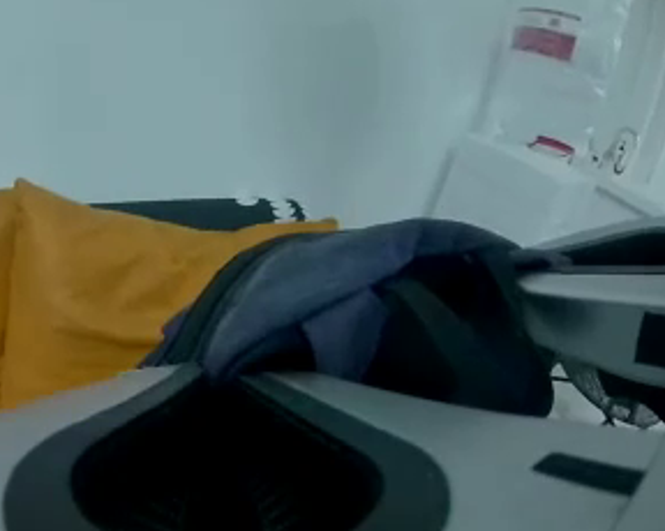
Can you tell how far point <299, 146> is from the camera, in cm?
64.4
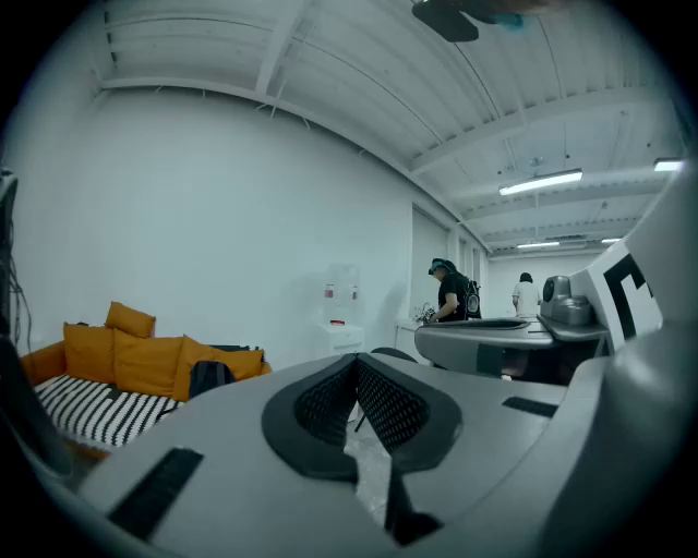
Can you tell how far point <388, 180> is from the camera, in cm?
191.6
